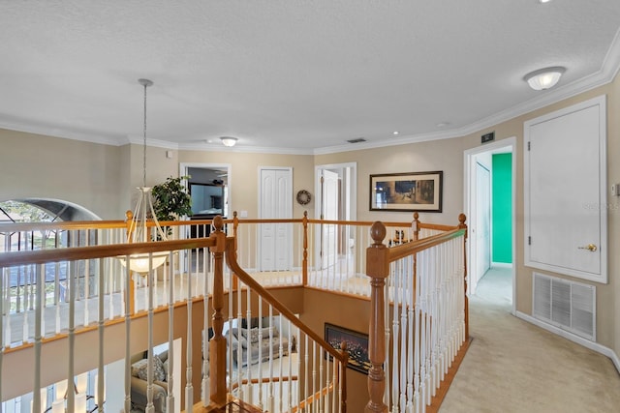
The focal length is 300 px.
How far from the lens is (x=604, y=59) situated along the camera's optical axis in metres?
2.51

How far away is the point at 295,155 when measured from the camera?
6.27m

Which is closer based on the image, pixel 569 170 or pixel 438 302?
pixel 438 302

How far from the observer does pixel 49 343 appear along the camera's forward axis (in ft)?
9.20

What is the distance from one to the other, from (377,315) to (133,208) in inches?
205

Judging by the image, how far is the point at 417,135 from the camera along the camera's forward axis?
5.01 metres

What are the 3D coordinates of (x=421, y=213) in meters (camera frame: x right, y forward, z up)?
(1.86, 5.02, -0.11)

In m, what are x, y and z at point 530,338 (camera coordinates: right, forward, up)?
(2.18, 2.99, -1.30)

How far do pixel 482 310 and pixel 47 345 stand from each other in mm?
4744

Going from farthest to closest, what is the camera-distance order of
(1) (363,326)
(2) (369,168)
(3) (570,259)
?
(2) (369,168)
(1) (363,326)
(3) (570,259)

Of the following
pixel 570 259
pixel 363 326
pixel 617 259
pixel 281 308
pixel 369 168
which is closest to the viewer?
pixel 281 308

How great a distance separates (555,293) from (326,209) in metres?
3.90

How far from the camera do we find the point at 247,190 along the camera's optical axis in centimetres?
607

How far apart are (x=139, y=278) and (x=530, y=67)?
16.5 ft

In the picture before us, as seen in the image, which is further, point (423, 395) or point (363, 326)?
point (363, 326)

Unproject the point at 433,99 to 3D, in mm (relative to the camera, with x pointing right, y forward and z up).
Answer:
(1378, 3365, 1200)

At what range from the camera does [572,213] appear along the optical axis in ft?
9.87

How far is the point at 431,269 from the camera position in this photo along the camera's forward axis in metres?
1.85

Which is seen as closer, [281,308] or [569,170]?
[281,308]

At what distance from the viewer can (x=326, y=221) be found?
4.38m

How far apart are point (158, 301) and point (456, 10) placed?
4146 millimetres

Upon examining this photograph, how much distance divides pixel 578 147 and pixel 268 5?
317cm

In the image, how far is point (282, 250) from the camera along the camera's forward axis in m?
6.12
